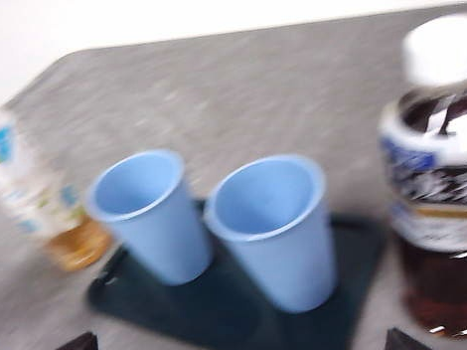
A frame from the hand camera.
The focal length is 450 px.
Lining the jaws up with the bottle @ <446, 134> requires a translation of 90 mm to the right and 42 mm up.
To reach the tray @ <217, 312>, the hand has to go left.
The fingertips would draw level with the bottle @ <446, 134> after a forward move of 99 mm.
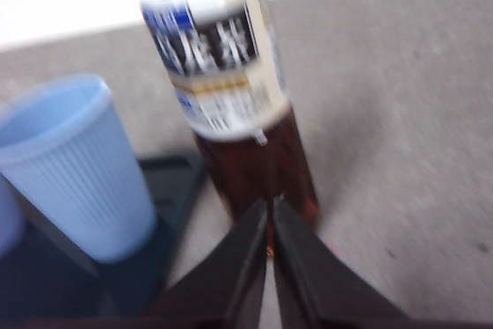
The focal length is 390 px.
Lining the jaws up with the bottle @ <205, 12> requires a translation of 29 mm to the left and 51 mm up.
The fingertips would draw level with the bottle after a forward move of 82 mm.
